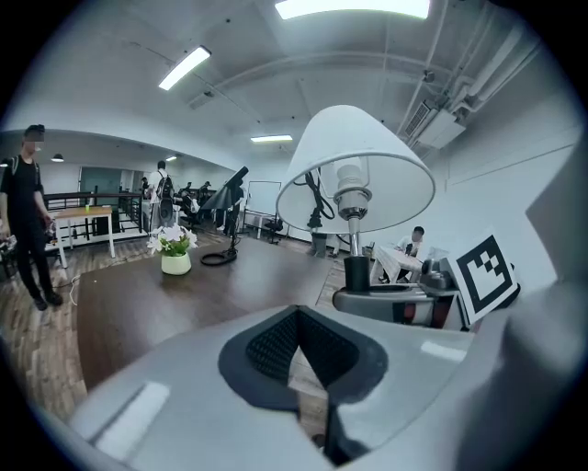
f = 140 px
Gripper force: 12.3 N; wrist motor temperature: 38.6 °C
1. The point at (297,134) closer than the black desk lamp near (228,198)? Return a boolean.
False
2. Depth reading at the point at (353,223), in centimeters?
Roughly 18.2 centimeters from the viewpoint.
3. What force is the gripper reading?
The gripper force reading is 12.3 N.
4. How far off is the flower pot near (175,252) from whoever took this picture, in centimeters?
It's roughly 45.1 centimeters from the lens.
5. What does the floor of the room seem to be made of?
It seems to be made of wood or wood-look planks.
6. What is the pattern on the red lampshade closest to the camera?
The lampshade is plain white, not red.
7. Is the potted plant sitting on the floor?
No, it is on the dark table.
